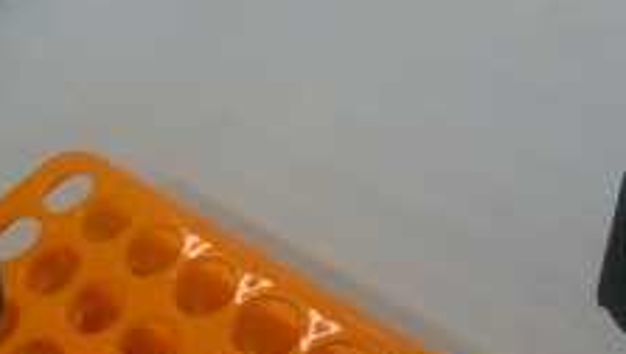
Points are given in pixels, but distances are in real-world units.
The distance separating the point at (15, 18) and the point at (503, 147) is roughly 12.3 in.
Straight-line distance, the point at (369, 254) to the point at (4, 144): 7.7 in.
The camera sees the point at (503, 147) at a depth of 9.7 in.
Measured from the camera, the closer of the point at (4, 144) and the point at (574, 184) is the point at (574, 184).
The distance from the camera to the point at (557, 43) comes out to 11.1 in.
